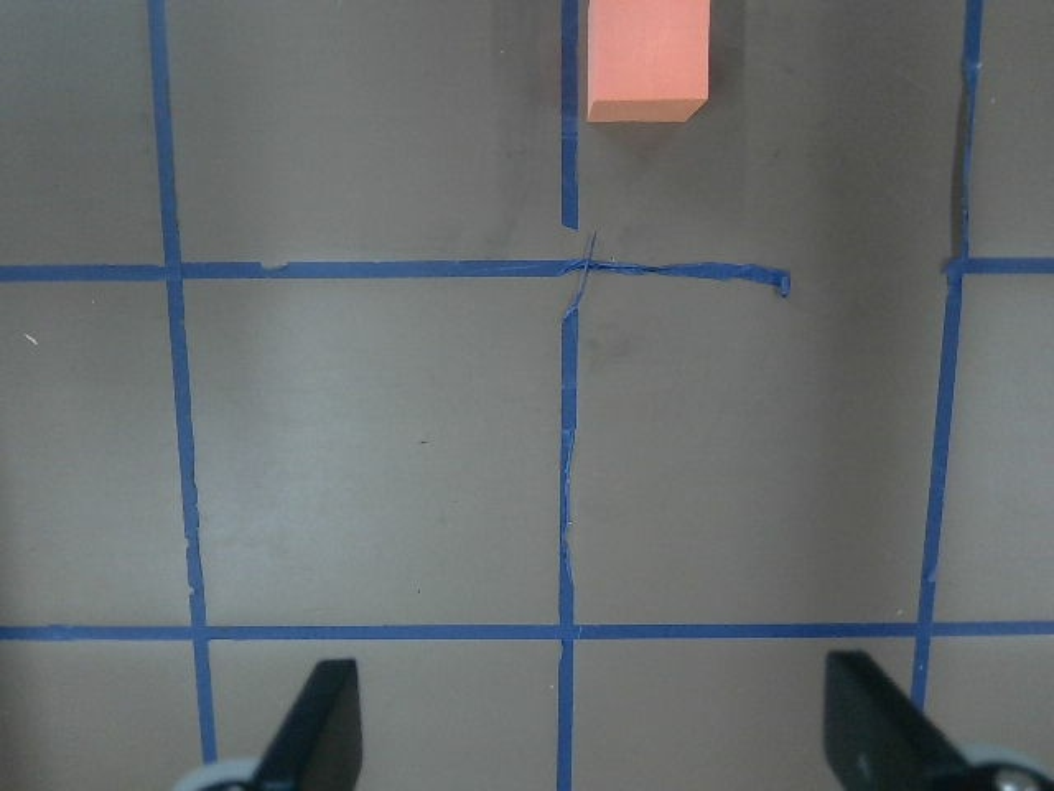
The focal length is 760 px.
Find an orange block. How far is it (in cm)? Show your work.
Position in the image: (649, 45)
Edges: (588, 60), (707, 60)
Span in pixels = 707 - 588 = 119 px
True span ~ 6.1 cm
Distance = focal length * true span / span in pixels = 760 * 6.1 / 119 = 39.0 cm
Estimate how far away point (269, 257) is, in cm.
47.2
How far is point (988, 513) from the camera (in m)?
0.499
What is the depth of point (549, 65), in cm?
45.3
